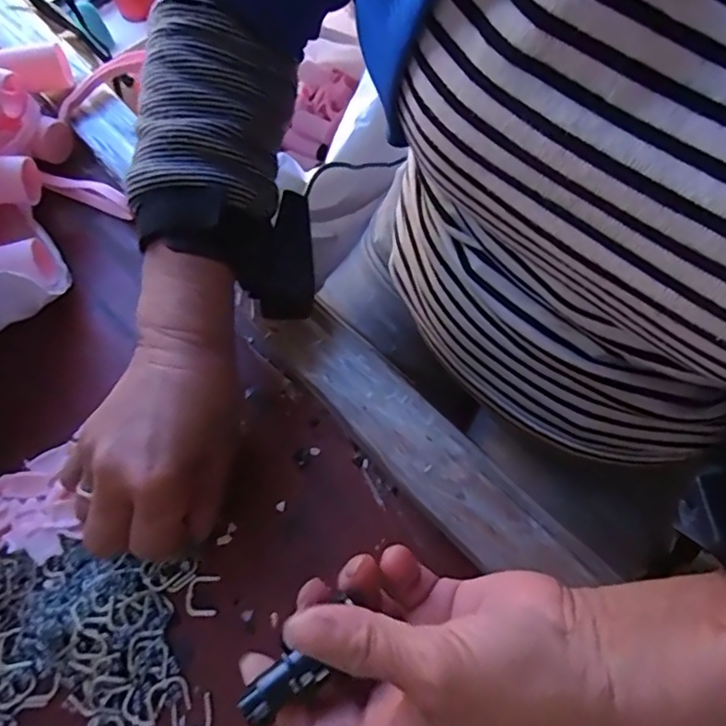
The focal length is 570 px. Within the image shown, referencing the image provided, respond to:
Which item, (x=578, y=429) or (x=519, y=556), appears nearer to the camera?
(x=519, y=556)

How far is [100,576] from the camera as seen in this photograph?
0.31m

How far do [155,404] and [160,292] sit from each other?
55 millimetres

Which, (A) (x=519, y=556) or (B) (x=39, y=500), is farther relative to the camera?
(B) (x=39, y=500)

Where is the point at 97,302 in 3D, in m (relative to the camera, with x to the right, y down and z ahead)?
(-0.180, -0.042, 0.403)

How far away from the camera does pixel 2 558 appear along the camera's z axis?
1.058ft

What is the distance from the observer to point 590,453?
34.4cm

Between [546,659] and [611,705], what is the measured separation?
2.4 centimetres

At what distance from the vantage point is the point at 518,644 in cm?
18.9

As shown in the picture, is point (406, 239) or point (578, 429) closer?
point (578, 429)

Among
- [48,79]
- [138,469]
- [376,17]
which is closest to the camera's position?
[376,17]

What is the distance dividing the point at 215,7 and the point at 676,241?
0.24 m

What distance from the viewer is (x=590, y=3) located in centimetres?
14.2

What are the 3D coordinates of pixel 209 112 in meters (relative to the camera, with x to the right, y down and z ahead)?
(-0.075, -0.124, 0.280)

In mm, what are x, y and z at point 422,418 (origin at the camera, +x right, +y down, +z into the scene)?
(33, 30, 310)

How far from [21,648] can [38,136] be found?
32.4cm

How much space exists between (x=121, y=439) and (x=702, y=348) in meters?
0.24

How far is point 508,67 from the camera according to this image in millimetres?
164

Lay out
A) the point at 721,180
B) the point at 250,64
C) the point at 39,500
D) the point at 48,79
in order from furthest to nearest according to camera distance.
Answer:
the point at 48,79 → the point at 39,500 → the point at 250,64 → the point at 721,180

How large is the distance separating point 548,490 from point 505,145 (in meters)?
0.26

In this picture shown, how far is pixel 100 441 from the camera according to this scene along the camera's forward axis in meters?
0.27

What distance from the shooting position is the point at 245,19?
0.28 metres

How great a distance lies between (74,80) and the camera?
1.461ft
